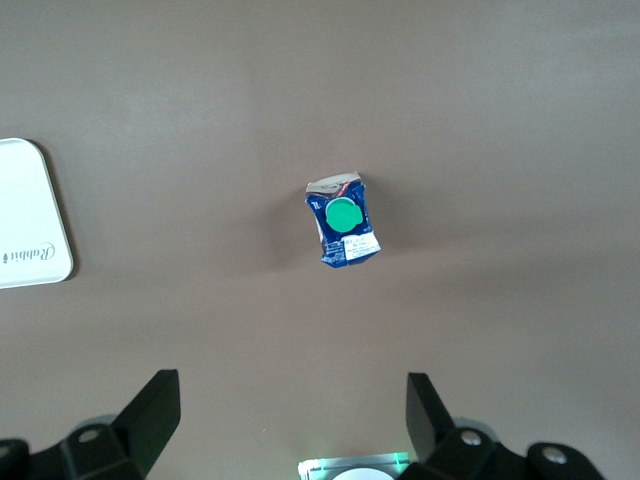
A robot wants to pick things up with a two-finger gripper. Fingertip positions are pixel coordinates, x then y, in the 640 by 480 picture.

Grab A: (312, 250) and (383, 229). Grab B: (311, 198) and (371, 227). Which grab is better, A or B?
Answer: A

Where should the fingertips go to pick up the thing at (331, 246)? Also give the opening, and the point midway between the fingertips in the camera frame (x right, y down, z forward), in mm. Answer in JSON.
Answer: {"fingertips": [[309, 232], [378, 214]], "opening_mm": 74, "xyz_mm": [22, -19, 404]}

